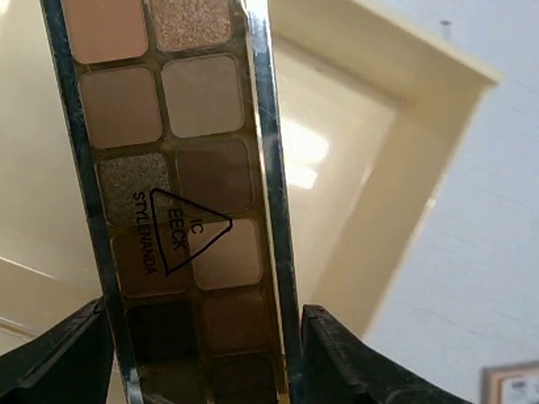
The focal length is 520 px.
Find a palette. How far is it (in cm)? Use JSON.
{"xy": [159, 30], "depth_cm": 11.8}
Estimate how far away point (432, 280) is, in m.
0.296
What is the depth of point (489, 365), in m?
0.313
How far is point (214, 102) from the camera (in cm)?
12.4
